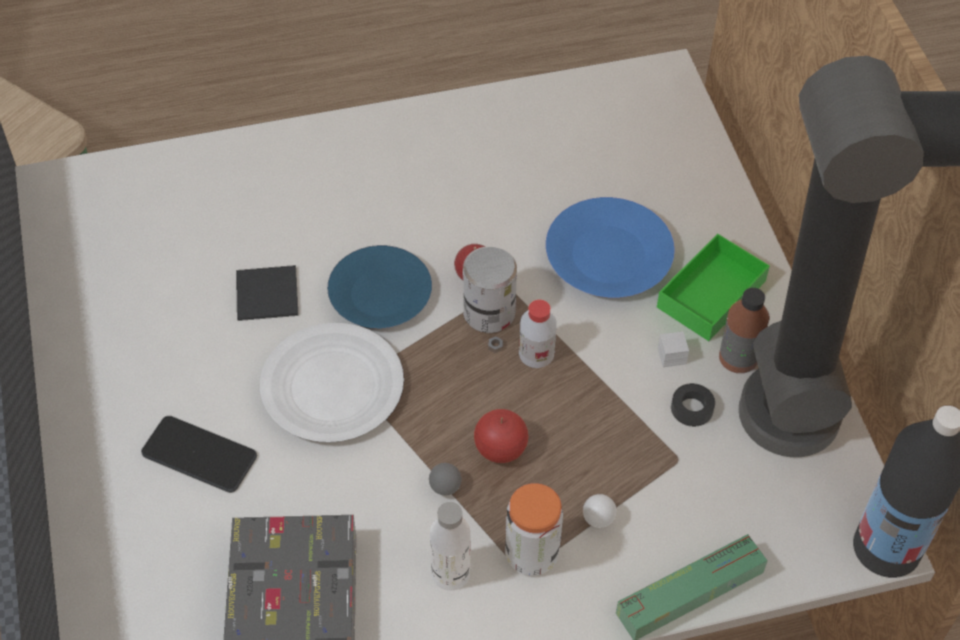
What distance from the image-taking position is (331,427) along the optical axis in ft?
6.647

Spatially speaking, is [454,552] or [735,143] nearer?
[454,552]

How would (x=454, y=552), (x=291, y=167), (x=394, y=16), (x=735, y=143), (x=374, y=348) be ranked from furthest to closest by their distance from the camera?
(x=394, y=16)
(x=735, y=143)
(x=291, y=167)
(x=374, y=348)
(x=454, y=552)

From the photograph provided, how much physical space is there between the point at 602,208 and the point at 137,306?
69.6cm

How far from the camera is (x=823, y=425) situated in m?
1.976

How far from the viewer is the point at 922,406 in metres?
1.976

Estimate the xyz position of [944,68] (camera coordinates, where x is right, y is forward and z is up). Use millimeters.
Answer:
(1040, 3374, 563)

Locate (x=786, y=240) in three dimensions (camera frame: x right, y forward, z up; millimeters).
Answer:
(476, 2342, 124)

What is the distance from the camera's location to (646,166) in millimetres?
2323

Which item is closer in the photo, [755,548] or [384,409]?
[755,548]

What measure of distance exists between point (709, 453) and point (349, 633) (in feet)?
1.803

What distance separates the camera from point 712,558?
1.888 m

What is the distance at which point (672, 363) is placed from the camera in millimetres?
2098

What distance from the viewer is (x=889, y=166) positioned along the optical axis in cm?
156.3

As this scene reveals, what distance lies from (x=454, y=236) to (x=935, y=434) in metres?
0.811

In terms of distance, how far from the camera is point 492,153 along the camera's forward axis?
2337mm

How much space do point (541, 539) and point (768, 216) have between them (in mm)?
813
